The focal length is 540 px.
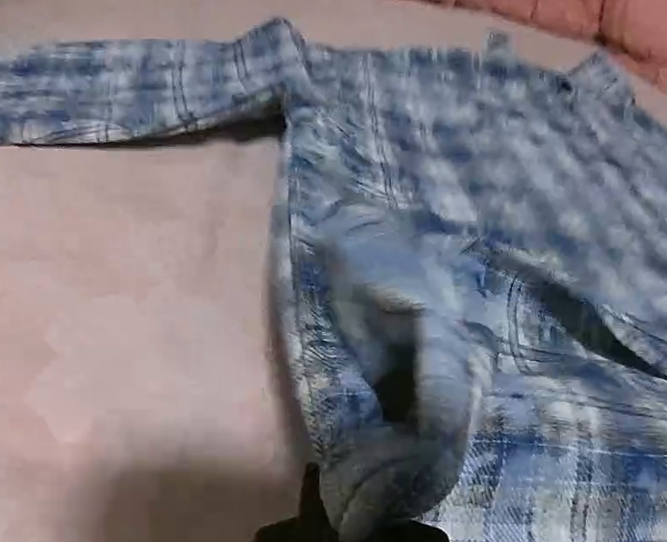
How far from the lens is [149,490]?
0.153 m

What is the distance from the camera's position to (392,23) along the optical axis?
2.244ft

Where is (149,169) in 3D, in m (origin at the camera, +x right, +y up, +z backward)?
(-0.108, 0.062, -0.303)

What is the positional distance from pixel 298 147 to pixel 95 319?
16.4cm

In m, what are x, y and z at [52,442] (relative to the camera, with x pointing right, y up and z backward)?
(-0.098, -0.056, -0.162)

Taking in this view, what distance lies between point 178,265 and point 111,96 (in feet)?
0.635

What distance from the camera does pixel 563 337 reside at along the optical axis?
0.231m

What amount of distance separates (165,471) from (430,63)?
50.5 centimetres

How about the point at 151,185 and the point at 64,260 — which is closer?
the point at 64,260

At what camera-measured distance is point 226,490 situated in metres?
0.156

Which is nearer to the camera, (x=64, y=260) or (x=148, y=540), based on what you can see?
(x=148, y=540)

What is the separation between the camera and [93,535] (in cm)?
13.8

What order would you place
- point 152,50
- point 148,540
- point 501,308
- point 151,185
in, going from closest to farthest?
1. point 148,540
2. point 501,308
3. point 151,185
4. point 152,50

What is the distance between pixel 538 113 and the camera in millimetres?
496

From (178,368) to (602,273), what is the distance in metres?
0.245

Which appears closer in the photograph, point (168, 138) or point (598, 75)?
point (168, 138)

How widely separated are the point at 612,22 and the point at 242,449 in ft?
3.682

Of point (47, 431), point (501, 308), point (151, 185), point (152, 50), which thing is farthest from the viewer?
point (152, 50)

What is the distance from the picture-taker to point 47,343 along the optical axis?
7.72 inches

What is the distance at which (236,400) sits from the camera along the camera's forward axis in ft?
0.611

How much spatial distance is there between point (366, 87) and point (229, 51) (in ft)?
0.395

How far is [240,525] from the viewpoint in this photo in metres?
0.147

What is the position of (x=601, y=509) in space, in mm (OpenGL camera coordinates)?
(90, -77, -150)
